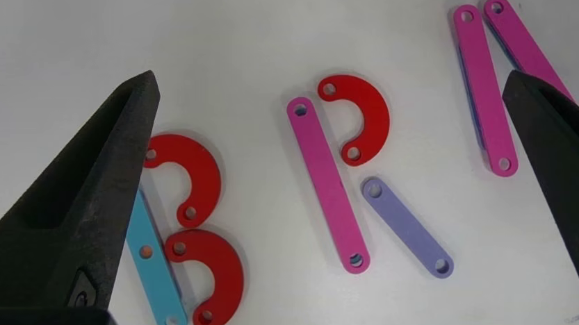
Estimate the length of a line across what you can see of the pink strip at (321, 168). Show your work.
Actual span ~ 13.1 cm
Edge pixels: (296, 98), (360, 272)
Span in the image = sqrt((360 - 296)**2 + (272 - 98)**2) = 185 px
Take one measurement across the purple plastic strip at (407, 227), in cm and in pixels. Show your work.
Actual span ~ 9.0 cm
Edge pixels: (365, 180), (449, 275)
Span in the image = sqrt((449 - 365)**2 + (275 - 180)**2) = 127 px
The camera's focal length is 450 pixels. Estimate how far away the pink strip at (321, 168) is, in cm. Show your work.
Distance = focal length * actual span / span in the image = 450 * 13.1 / 185 = 31.9 cm
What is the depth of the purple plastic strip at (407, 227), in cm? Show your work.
Distance = focal length * actual span / span in the image = 450 * 9.0 / 127 = 31.9 cm
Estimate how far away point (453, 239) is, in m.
0.325
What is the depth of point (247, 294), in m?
0.316
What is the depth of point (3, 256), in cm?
6.9
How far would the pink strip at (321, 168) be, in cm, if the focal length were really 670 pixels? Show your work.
Distance = focal length * actual span / span in the image = 670 * 13.1 / 185 = 47.4 cm
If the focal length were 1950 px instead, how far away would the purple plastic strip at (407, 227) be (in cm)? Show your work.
Distance = focal length * actual span / span in the image = 1950 * 9.0 / 127 = 138.2 cm
